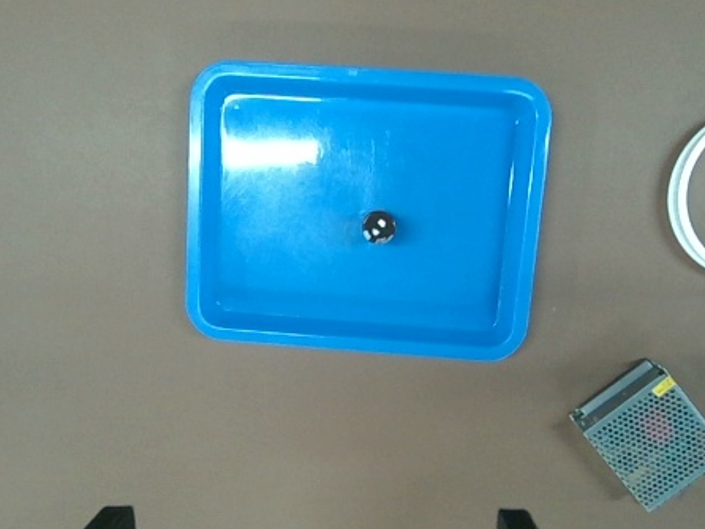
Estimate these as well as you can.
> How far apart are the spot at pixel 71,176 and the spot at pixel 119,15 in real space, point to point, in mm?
163 mm
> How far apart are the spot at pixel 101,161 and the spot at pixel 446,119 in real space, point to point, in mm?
344 mm
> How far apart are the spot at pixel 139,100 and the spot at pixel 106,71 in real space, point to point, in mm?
42 mm
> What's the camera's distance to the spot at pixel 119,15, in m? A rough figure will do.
0.61 m
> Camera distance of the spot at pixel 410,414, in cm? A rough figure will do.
63 cm
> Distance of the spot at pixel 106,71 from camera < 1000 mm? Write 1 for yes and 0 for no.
1
